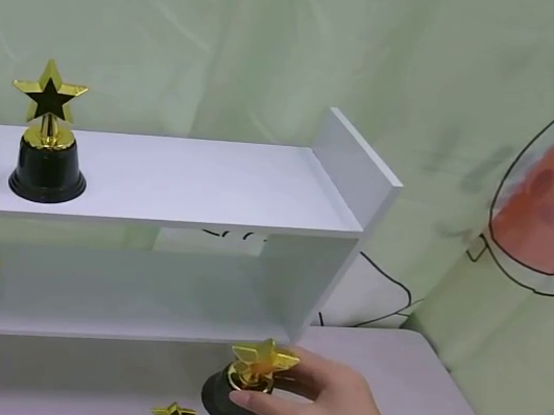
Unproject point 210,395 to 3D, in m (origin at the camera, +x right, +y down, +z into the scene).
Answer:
(-0.055, 0.190, 0.450)

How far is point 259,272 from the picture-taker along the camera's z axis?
0.626m

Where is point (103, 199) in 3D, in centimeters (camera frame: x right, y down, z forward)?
(-13.8, -1.1, 40.0)

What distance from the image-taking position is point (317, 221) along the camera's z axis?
1.495ft

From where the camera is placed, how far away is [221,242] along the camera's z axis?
0.672 metres

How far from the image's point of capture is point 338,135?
0.531 metres

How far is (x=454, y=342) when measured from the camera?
86.6 cm

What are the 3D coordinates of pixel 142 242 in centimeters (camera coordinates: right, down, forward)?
(-16.9, 4.7, 64.1)

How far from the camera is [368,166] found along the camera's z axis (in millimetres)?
472

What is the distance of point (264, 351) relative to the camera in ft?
1.315

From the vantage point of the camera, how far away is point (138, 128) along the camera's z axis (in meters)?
0.522

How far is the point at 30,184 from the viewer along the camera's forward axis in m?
0.376
